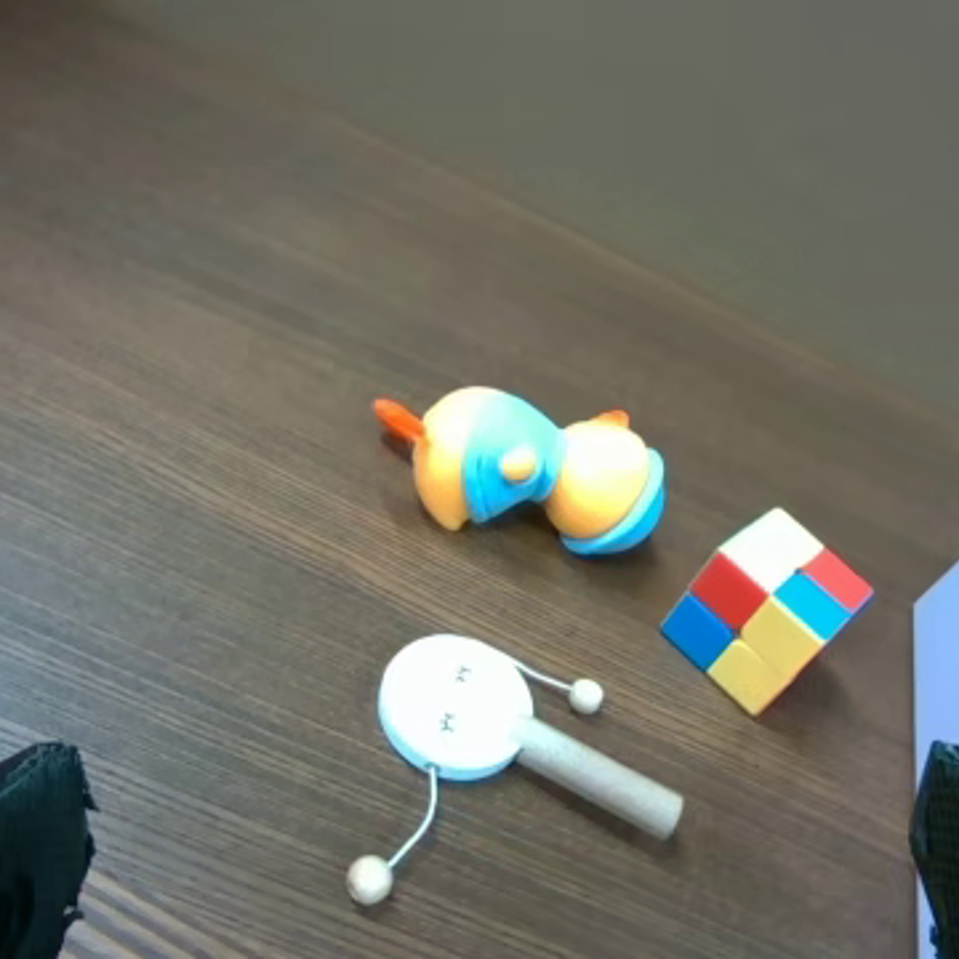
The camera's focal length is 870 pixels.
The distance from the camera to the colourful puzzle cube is 0.311 m.
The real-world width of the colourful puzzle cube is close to 0.067 m.
